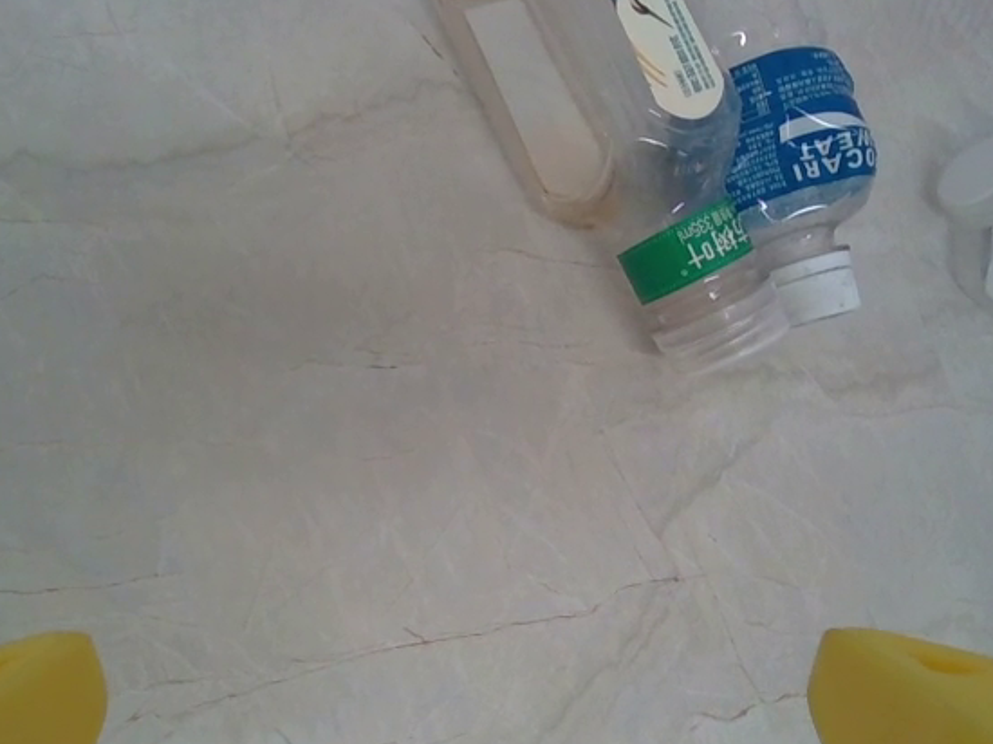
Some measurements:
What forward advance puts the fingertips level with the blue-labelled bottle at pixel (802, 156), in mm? 180 mm
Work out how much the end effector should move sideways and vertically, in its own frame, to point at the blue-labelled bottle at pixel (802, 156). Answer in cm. 11.8 cm to the right and 4.3 cm up
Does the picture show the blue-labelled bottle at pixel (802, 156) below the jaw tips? no
